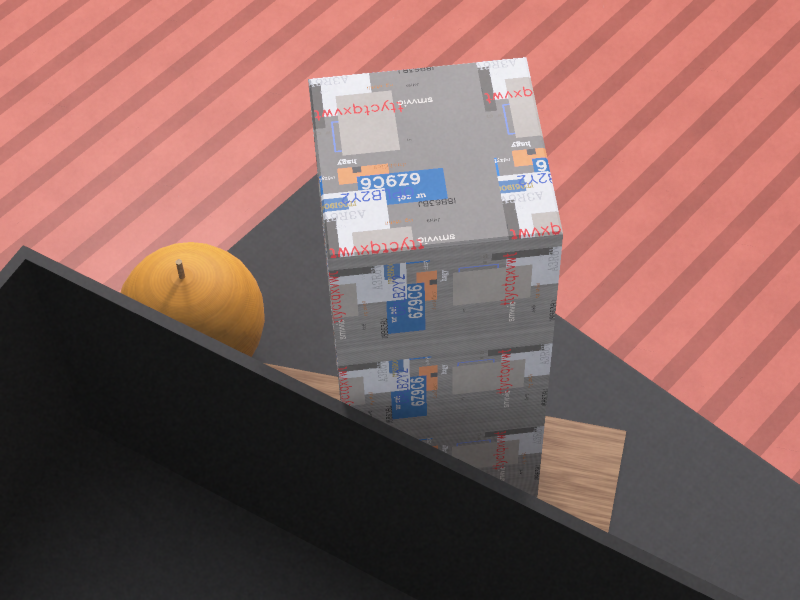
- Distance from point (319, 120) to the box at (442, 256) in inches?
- 2.4 inches
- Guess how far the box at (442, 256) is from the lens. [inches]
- 19.5 inches
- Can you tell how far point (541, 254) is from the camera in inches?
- 19.7 inches
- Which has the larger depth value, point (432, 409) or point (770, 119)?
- Point (770, 119)
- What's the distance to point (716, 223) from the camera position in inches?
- 66.4 inches
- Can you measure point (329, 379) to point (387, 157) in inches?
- 8.2 inches
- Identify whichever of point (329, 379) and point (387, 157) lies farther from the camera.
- Point (329, 379)
